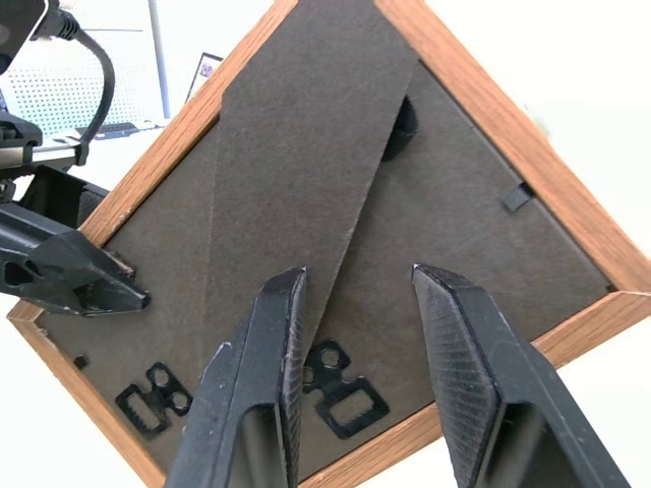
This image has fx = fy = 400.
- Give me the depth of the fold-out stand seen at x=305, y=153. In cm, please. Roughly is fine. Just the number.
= 11
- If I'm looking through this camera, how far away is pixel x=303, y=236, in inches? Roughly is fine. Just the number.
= 4
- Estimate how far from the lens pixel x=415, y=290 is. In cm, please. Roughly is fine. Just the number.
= 10
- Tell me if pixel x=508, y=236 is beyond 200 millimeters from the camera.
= No.
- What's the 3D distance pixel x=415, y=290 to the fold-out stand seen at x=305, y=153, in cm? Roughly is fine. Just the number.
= 5
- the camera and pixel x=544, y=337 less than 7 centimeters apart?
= No.
